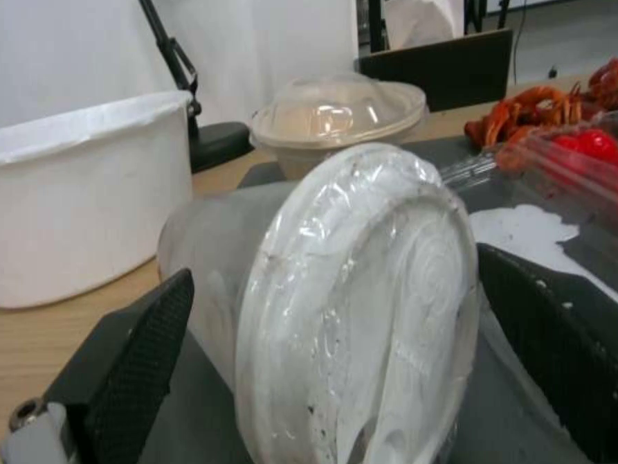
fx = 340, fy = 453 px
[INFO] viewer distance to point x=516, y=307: 97 mm
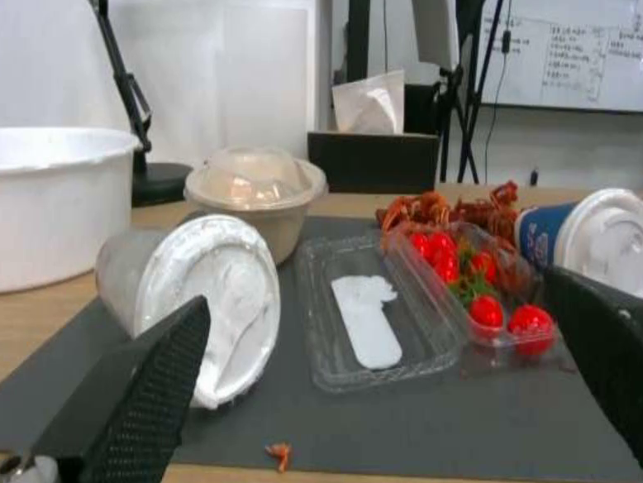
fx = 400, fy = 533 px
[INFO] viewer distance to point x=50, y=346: 303 mm
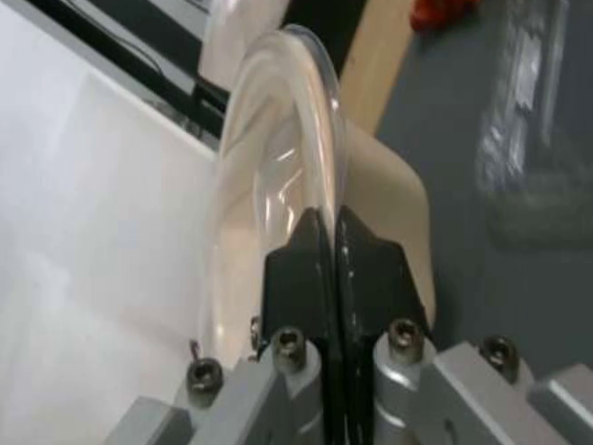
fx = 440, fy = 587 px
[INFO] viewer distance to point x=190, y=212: 508 mm
